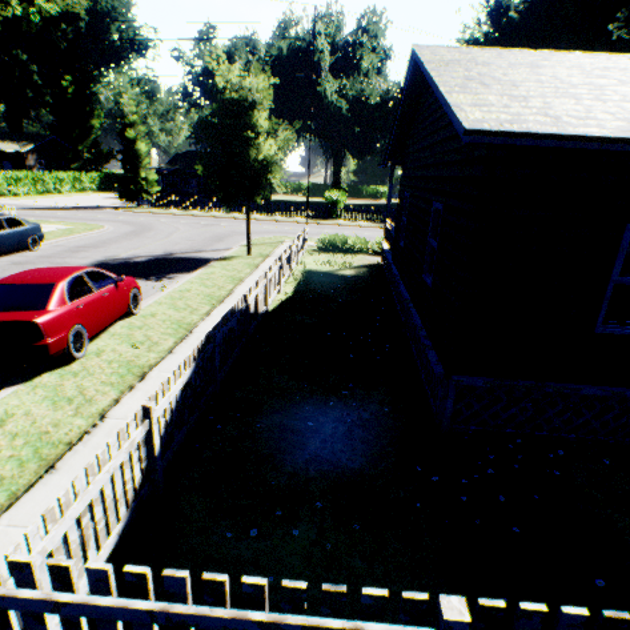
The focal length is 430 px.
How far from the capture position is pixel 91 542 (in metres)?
4.03

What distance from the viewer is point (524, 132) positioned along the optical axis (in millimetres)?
4427

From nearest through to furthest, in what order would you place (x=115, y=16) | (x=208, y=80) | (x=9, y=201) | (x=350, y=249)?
(x=350, y=249)
(x=9, y=201)
(x=115, y=16)
(x=208, y=80)

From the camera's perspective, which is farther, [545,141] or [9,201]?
[9,201]

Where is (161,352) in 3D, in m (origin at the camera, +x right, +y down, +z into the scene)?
(-3.36, 0.85, 9.41)

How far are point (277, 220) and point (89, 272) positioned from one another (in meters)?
27.5

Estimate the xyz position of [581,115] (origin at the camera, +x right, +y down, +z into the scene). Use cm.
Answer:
(313, -232, 506)

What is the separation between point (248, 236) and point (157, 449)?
16185 millimetres

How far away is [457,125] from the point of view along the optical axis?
4.79 m

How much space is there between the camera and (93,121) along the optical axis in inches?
2459

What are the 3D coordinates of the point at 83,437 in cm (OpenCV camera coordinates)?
(-344, 184, 633)

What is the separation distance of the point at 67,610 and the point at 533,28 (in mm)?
76323

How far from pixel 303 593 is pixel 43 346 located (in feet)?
24.1

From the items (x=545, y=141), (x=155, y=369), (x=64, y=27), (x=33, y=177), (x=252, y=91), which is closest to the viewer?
(x=545, y=141)

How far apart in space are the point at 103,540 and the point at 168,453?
1.55 m

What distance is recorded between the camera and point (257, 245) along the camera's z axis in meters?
23.6

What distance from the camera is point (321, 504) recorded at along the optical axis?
17.4ft

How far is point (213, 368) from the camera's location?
7.59 meters

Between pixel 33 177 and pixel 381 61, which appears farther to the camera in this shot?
pixel 381 61

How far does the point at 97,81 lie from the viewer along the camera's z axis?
66895mm

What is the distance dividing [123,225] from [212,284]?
17.1 metres

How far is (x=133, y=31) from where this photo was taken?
62805 mm

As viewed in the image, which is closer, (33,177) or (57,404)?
(57,404)
